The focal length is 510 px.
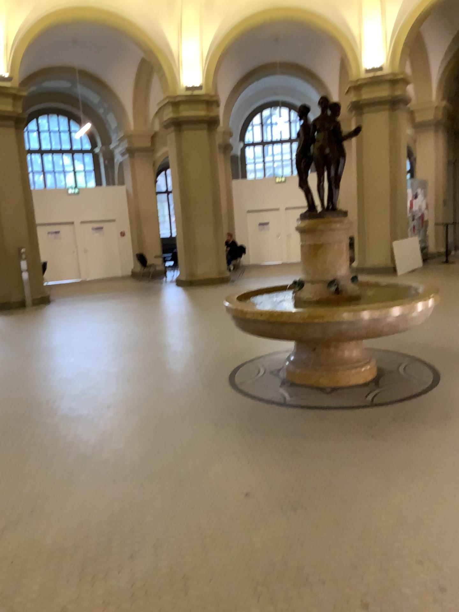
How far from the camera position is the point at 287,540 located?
2.41m

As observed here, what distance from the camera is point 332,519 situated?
255cm

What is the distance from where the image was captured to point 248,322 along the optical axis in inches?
169

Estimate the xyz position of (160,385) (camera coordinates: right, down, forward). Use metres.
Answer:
(-0.69, 0.79, 4.93)

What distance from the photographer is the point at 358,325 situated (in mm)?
3914

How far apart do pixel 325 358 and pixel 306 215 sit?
4.35 feet

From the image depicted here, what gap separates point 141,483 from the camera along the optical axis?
3.04 meters

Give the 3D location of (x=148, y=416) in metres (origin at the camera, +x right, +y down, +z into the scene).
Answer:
(-0.67, 0.91, 4.14)

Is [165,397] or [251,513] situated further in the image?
[165,397]

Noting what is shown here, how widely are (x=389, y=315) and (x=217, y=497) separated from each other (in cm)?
198

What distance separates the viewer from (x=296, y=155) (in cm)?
474

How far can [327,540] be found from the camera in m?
2.39

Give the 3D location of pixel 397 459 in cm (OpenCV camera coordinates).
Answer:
(103, 95, 312)

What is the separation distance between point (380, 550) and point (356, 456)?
92 cm

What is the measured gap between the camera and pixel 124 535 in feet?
8.30

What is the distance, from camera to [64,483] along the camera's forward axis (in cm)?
311

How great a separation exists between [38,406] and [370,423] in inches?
112

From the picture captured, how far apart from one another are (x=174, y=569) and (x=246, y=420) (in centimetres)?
171

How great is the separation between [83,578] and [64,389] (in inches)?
112
